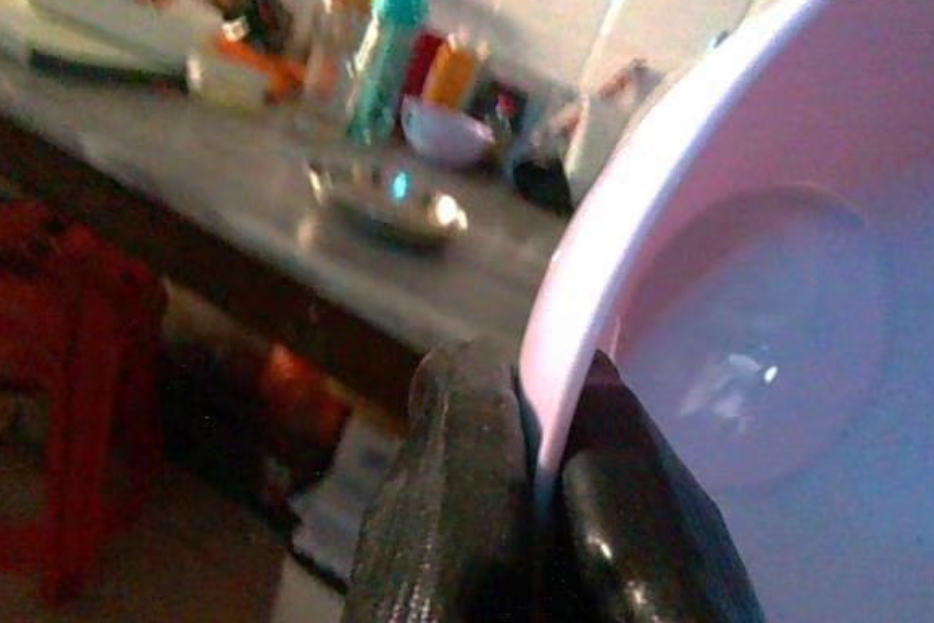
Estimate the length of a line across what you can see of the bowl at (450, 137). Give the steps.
Actual span: about 12.8 cm
Opposite edges: (402, 122), (487, 150)
Apparent span = sqrt((487 - 402)^2 + (150 - 122)^2) = 89 px
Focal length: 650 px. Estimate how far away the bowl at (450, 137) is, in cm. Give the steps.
Depth = focal length * actual span / apparent span = 650 * 12.8 / 89 = 93.5 cm
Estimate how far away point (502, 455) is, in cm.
6.3
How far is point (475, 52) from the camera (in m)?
1.000
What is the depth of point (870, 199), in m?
0.124
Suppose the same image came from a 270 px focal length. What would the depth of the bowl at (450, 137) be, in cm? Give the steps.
Depth = focal length * actual span / apparent span = 270 * 12.8 / 89 = 38.8 cm
